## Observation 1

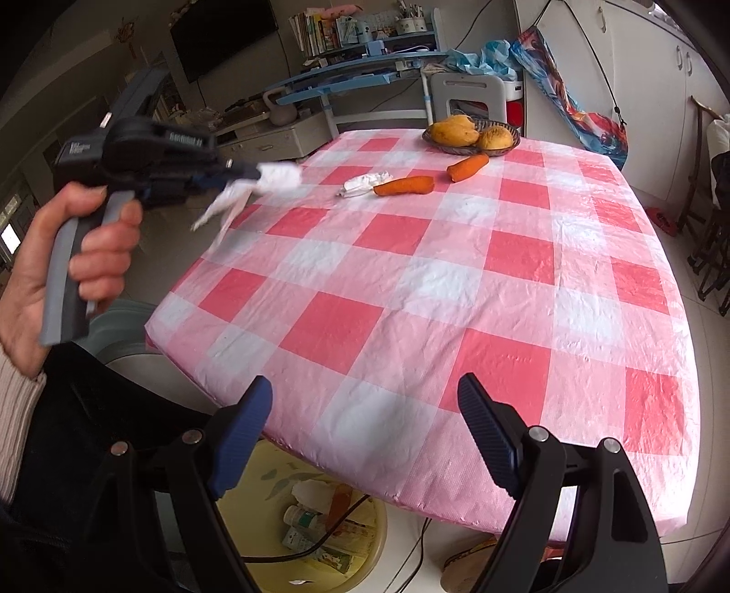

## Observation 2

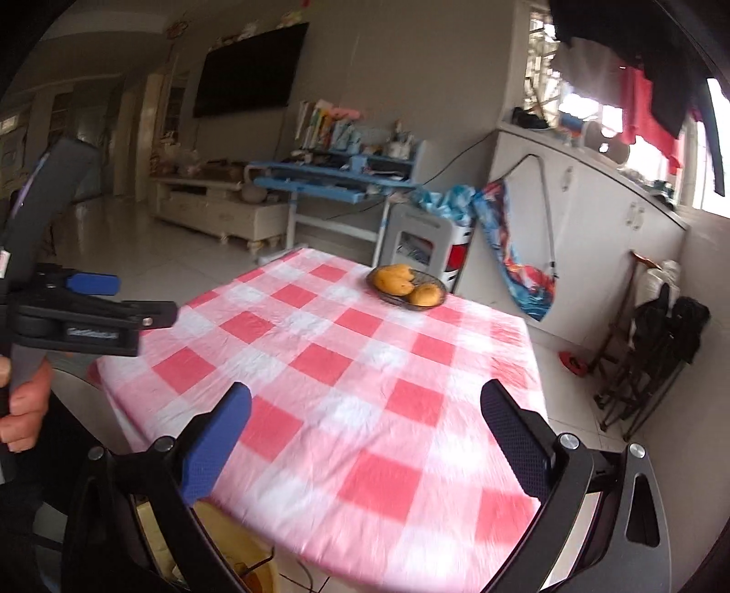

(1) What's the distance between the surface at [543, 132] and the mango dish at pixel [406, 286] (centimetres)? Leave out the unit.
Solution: 123.4
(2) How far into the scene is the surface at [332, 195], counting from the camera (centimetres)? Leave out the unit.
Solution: 111.5
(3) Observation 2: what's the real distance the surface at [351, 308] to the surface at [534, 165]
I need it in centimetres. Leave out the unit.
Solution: 116.4
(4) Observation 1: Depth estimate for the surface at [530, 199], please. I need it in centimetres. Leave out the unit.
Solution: 24.2
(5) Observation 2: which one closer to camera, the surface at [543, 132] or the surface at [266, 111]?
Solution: surface at [543, 132]
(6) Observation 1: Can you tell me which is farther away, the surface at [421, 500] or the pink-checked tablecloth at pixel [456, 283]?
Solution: pink-checked tablecloth at pixel [456, 283]
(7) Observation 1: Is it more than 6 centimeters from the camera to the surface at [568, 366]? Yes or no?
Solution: Yes
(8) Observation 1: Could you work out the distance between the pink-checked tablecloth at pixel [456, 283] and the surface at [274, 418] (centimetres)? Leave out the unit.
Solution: 15.1
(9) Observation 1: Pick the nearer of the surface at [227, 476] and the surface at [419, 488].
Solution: surface at [227, 476]
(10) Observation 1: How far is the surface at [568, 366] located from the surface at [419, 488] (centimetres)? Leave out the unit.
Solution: 10.9
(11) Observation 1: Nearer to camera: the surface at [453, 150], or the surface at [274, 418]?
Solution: surface at [274, 418]
